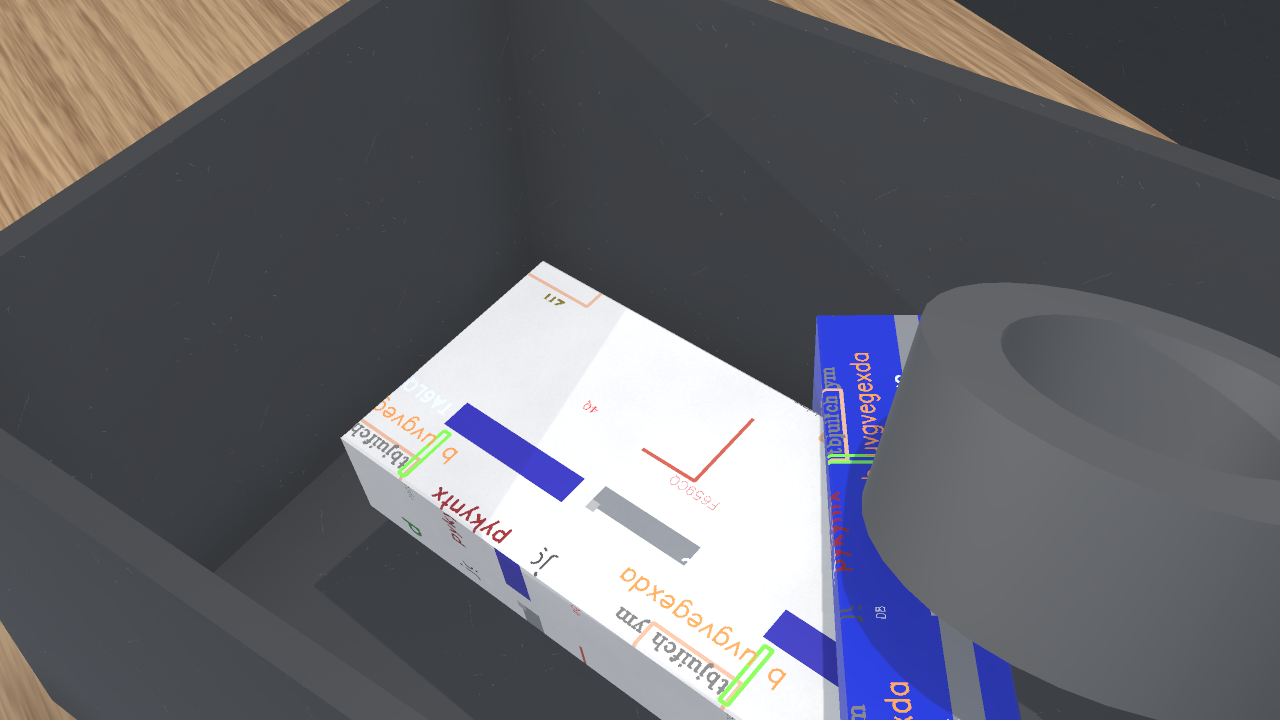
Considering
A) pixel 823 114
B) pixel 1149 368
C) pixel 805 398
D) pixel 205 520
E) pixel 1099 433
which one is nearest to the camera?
pixel 1099 433

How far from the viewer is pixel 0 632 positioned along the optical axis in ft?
1.57

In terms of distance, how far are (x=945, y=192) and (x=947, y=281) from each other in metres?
0.04

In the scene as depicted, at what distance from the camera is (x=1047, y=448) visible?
0.880 feet

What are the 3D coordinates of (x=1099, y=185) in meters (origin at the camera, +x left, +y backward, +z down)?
(-0.132, -0.395, -0.050)

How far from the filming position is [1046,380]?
13.67 inches

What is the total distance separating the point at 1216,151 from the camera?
2143 millimetres

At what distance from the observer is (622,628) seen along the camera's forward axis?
35.3 centimetres

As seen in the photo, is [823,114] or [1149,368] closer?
[1149,368]

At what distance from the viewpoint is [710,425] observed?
1.288 feet

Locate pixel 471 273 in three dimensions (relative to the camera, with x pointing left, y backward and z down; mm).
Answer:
(67, -551, -35)

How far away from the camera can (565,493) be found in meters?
0.38

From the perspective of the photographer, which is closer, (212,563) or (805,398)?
(212,563)

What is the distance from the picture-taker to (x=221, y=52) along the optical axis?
2.367ft

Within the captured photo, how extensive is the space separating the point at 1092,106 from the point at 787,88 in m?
0.29

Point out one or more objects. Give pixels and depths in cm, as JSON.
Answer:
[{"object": "box", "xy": [621, 500], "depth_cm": 37.9}]

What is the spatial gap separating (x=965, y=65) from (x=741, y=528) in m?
0.41

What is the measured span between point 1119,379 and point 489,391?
0.18 metres
